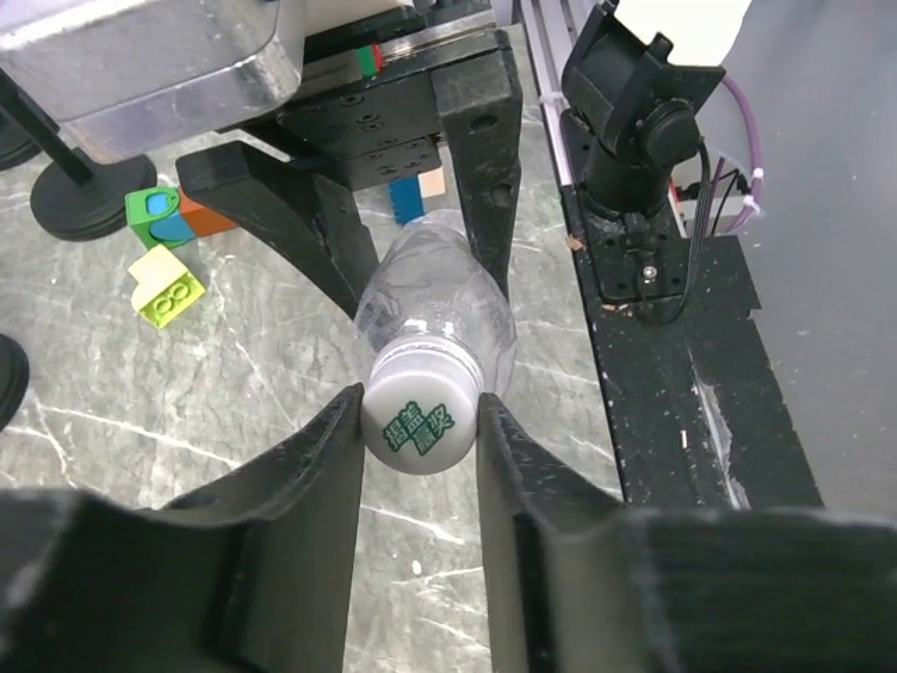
Checking the yellow-green block against the white cap, the farther from the camera turns out to be the yellow-green block.
Measured across, the white cap comes to 1.1 in.
The width of the yellow-green block is 1.8 in.
Along the camera's viewing axis, the bottle is 6.3 in out.
